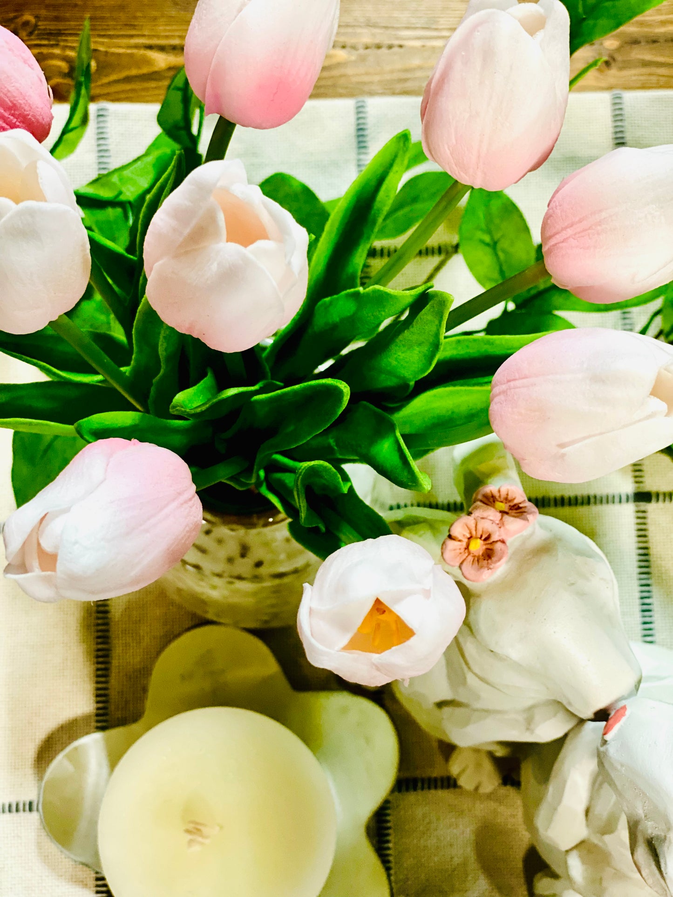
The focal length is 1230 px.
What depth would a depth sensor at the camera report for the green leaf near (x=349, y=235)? 40.6 cm
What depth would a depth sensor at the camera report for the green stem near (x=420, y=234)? 39.8 cm
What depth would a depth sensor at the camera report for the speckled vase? 49.7 cm
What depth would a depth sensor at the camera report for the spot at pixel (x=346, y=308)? 39.0 cm
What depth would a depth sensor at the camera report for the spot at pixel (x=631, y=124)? 63.3 cm
